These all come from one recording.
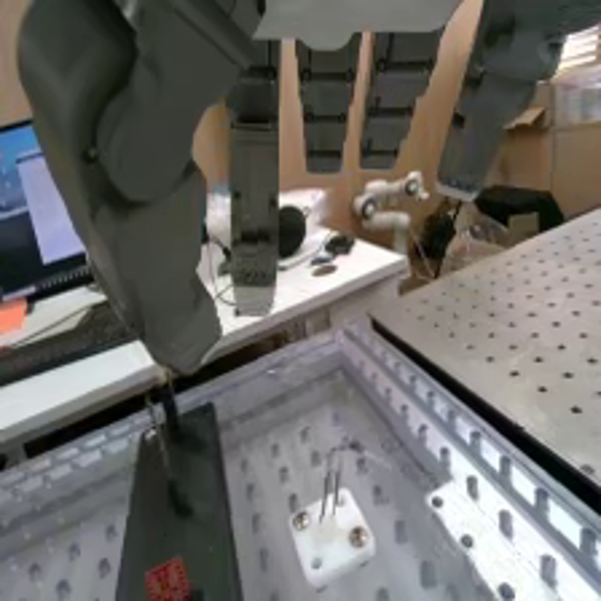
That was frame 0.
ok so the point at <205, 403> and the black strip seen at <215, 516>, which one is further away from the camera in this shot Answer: the point at <205, 403>
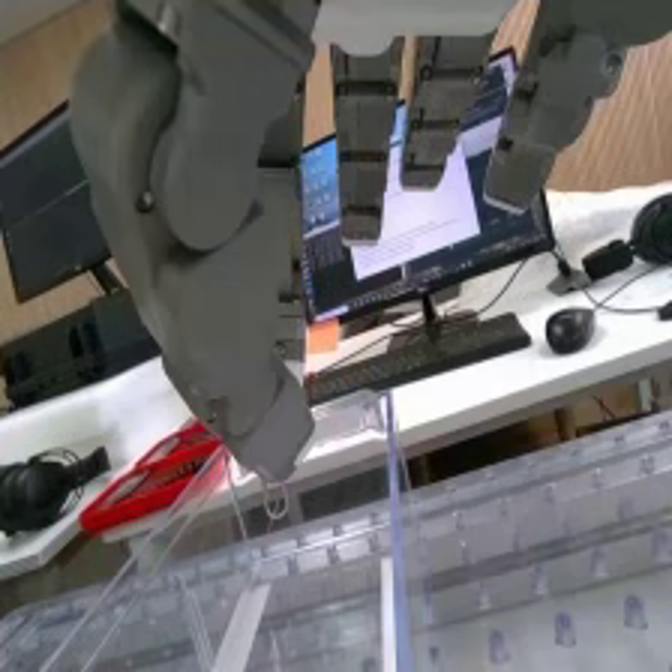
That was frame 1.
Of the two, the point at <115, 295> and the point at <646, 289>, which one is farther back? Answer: the point at <115, 295>
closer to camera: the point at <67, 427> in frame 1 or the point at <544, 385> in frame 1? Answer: the point at <544, 385> in frame 1
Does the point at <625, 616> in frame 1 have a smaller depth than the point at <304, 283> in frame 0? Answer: yes
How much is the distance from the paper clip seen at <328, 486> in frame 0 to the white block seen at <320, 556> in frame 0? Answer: 48 millimeters
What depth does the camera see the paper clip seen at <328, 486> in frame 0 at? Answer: 243 millimeters
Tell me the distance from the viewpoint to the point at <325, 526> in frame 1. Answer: 251 millimeters
